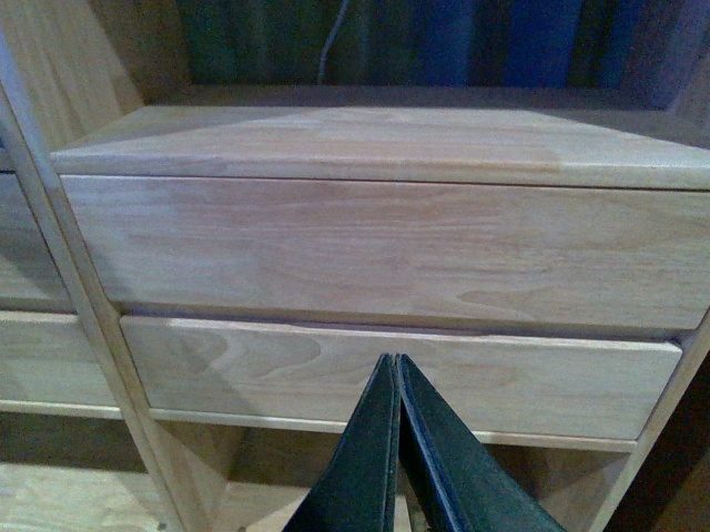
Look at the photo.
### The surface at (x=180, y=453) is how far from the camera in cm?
64.9

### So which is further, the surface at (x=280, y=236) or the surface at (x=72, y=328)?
surface at (x=72, y=328)

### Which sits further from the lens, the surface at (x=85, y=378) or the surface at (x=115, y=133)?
surface at (x=85, y=378)

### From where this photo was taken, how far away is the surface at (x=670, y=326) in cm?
39.3

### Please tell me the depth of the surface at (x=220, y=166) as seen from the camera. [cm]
34.3

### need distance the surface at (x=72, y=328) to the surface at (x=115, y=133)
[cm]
21.4

